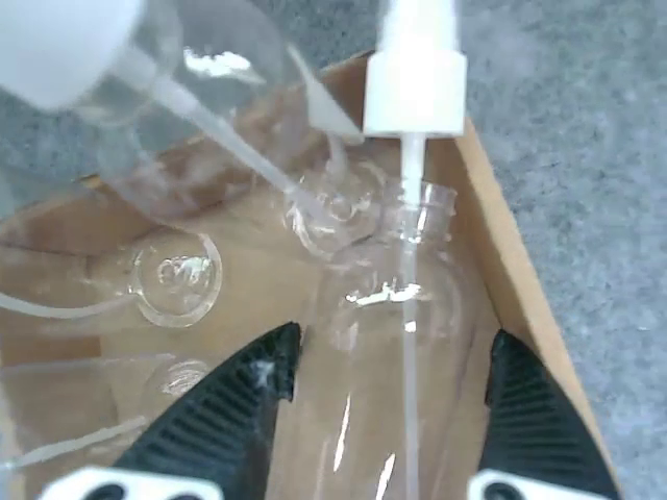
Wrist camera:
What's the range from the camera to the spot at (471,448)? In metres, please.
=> The spot at (471,448) sits about 0.138 metres away.
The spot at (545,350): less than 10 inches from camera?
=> Yep
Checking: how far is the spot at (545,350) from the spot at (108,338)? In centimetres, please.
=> Around 15.4 centimetres, point to point.
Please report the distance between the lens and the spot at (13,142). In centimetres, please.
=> Depth: 20.5 centimetres.
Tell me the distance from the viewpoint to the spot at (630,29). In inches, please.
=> Somewhere near 5.8 inches.
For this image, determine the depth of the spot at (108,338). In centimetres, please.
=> I'd estimate 18.0 centimetres.
